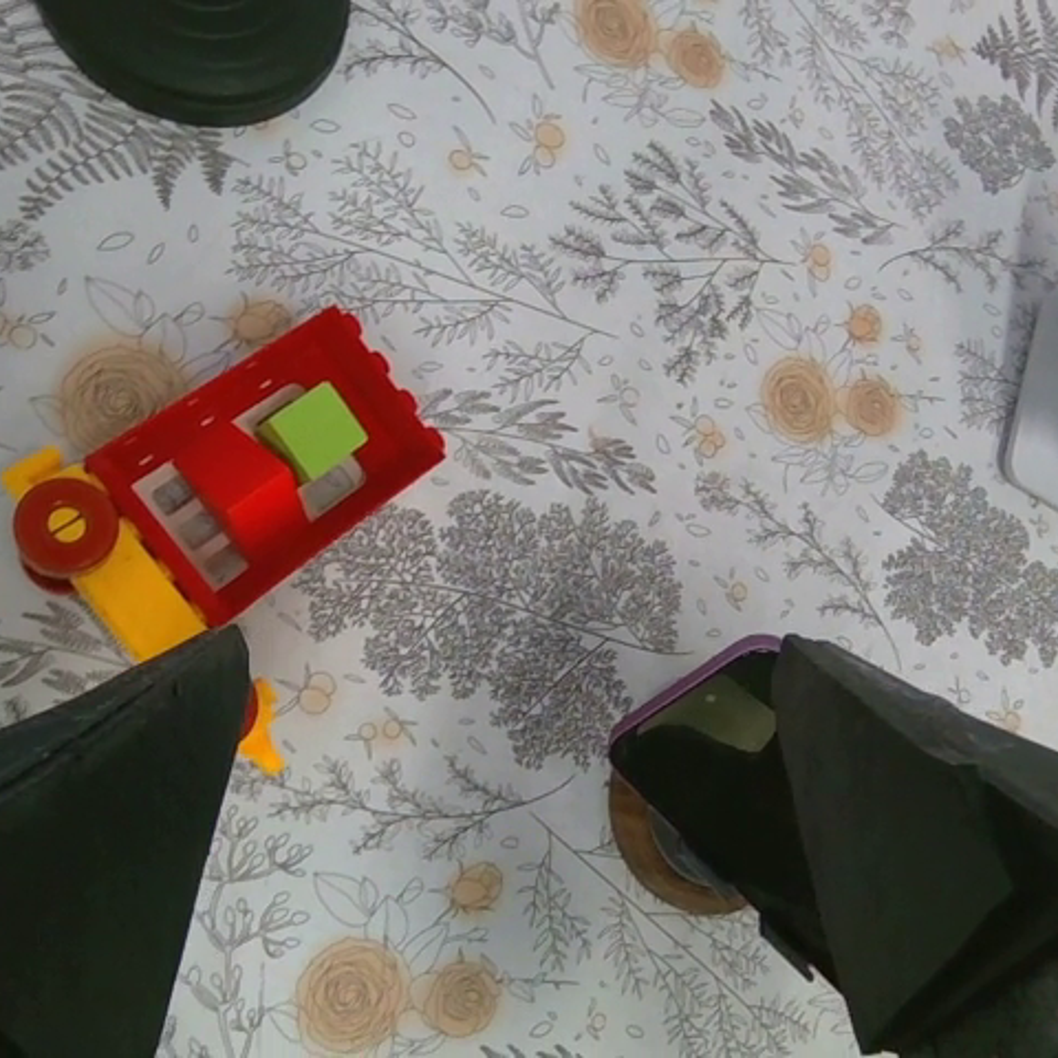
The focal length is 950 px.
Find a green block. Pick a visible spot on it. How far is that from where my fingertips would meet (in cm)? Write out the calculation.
Where the fingertips would meet: at (508, 659), depth ≈ 14.9 cm
Green block: at (314, 435), depth ≈ 31.5 cm
Ahead = object depth - fingertip depth = 31.5 - 14.9 = 16.6 cm
Right of the fingertips ≈ -6.7 cm
Down from the fingertips ≈ -5.3 cm
Distance = sqrt(ahead^2 + right^2 + down^2) = sqrt(16.6^2 + (-6.7)^2 + (-5.3)^2) = 18.7 cm
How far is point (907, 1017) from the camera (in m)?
0.100
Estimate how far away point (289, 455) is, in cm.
31.5
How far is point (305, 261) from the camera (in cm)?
35.1
